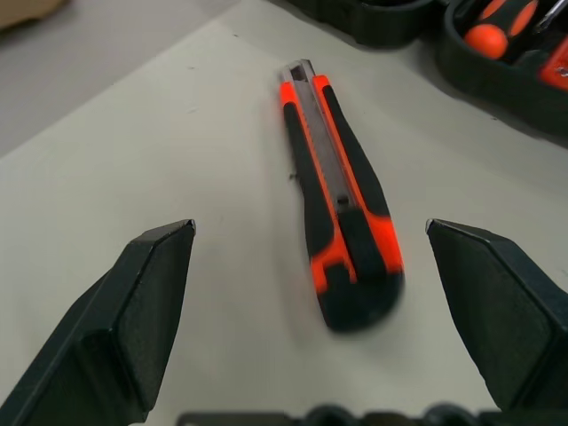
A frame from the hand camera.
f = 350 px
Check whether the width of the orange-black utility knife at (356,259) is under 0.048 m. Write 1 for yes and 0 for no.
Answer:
1
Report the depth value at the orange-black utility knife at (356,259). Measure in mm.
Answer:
Approximately 126 mm.
